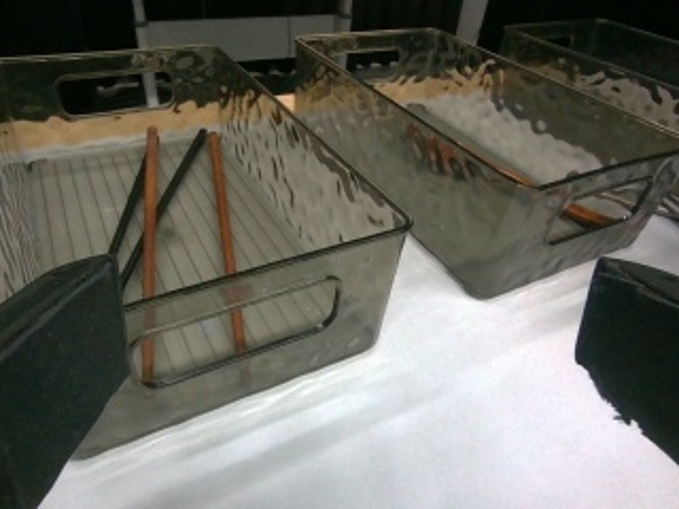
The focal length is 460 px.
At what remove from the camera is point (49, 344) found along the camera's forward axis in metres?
0.059

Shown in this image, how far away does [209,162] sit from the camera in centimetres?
35.4

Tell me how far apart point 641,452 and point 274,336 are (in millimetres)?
175

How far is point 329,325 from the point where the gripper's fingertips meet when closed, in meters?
0.092

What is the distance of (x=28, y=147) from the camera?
1.070ft

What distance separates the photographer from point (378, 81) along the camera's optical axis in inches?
18.30

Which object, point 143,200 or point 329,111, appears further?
point 329,111

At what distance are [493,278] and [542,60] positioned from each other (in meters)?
0.300

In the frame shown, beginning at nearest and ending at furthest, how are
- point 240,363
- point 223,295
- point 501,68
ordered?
point 223,295
point 240,363
point 501,68

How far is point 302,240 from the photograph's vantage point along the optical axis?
29.1cm

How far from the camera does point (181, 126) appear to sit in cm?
37.5

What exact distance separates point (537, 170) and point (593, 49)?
0.873ft

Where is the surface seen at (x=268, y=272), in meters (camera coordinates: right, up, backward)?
(-0.025, -0.006, -0.160)

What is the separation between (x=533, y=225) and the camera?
0.247 meters

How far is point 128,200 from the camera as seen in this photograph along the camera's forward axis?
30.3cm

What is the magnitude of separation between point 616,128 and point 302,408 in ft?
0.945

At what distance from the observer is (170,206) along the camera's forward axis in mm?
308

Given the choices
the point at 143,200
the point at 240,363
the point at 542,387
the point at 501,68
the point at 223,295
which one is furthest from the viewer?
the point at 501,68

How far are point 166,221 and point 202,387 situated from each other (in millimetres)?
145

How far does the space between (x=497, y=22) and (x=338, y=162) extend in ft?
4.850

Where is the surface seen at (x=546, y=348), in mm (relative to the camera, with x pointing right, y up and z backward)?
(109, -50, -253)

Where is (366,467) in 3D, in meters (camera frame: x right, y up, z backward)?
(0.011, -0.088, -0.190)

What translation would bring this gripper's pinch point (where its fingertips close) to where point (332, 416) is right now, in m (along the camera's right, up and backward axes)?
(-0.005, -0.065, -0.092)

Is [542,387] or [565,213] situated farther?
[565,213]

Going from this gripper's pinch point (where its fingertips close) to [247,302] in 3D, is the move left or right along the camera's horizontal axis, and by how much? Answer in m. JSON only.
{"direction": "left", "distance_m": 0.035}

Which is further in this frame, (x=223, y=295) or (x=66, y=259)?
(x=66, y=259)

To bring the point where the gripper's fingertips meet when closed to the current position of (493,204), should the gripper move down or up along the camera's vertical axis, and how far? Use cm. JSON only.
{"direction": "up", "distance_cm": 3.3}
